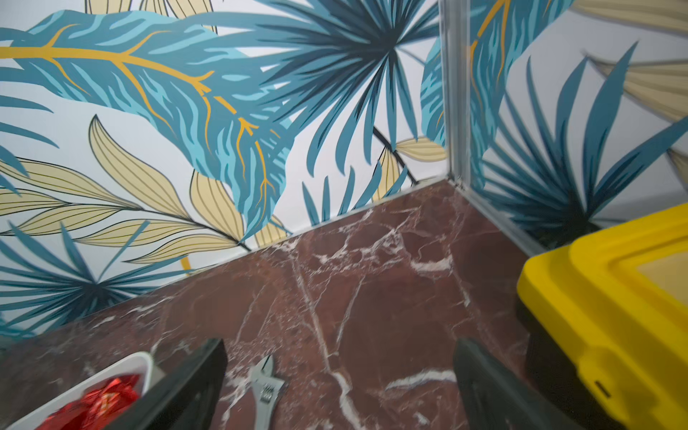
Question: Sideways distance, fingertips to the yellow toolbox near 614,297? I need it in millimetres.
Answer: Right 159 mm

Question: Question for the scene: gripper goes 80 mm ahead in its facing direction — is the orange-handled wrench near 266,387 still beyond it? Yes or no?
Answer: Yes

Question: Lining up with the orange-handled wrench near 266,387 — what's the left/right and up/down move for the gripper? I need it in millimetres.
Answer: Left 96 mm, down 250 mm

Question: Would moving the gripper 100 mm in its pointing direction leave it still before the yellow toolbox near 614,297? Yes or no?
Answer: No

Question: how far is the box near 123,366 away from the gripper tips
I need it in millimetres.
Answer: 444 mm

